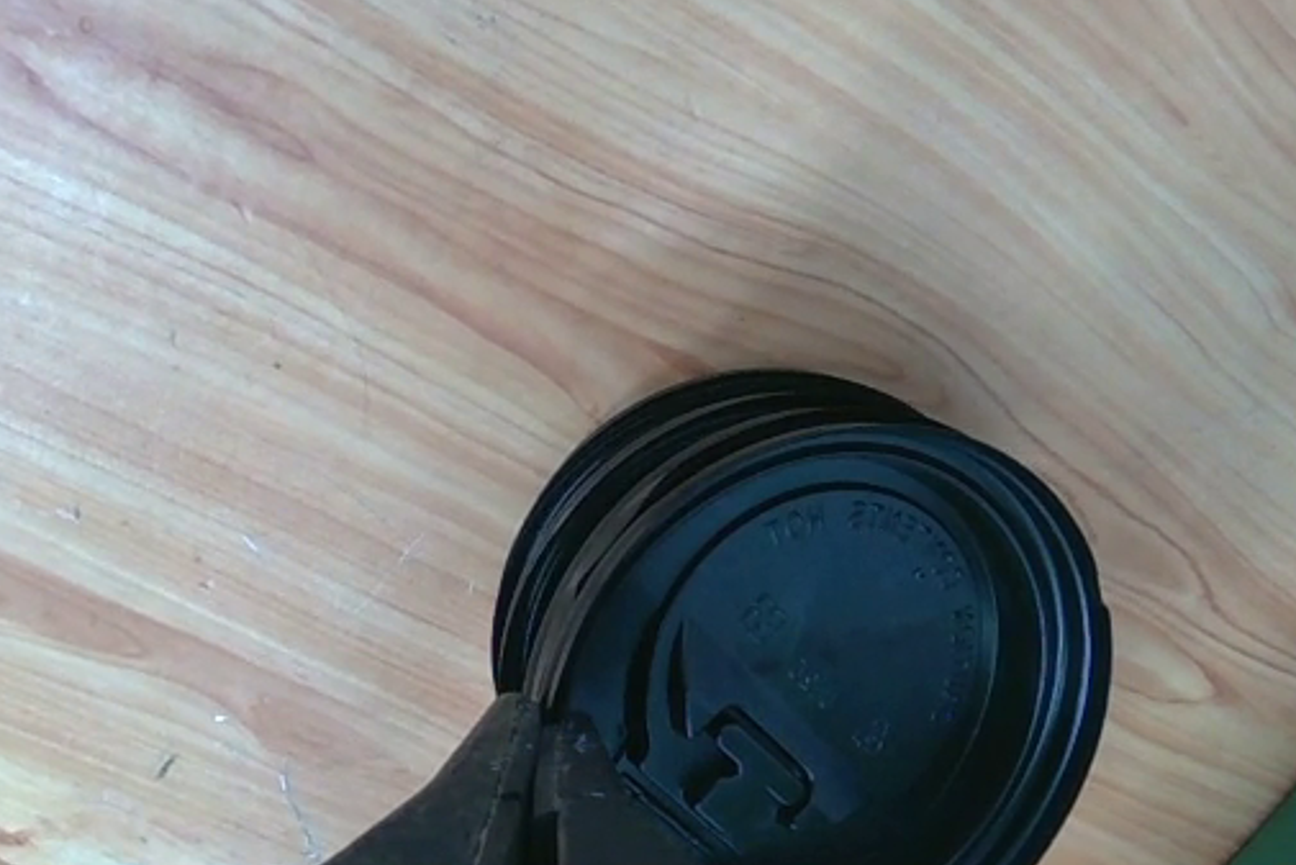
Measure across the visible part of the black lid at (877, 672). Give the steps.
Physical span ≈ 9.9 cm
Opposite edges: (541, 500), (1080, 776)
Span in pixels = √((1080 - 541)² + (776 - 500)²) = 606 px
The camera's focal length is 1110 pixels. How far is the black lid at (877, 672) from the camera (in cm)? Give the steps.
Distance = focal length · physical span / span in pixels = 1110 · 9.9 / 606 = 18.1 cm
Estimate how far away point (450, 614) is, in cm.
21.5
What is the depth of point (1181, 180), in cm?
18.4
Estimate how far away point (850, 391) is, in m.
0.188
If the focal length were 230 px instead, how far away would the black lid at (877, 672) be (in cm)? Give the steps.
Distance = focal length · physical span / span in pixels = 230 · 9.9 / 606 = 3.8 cm
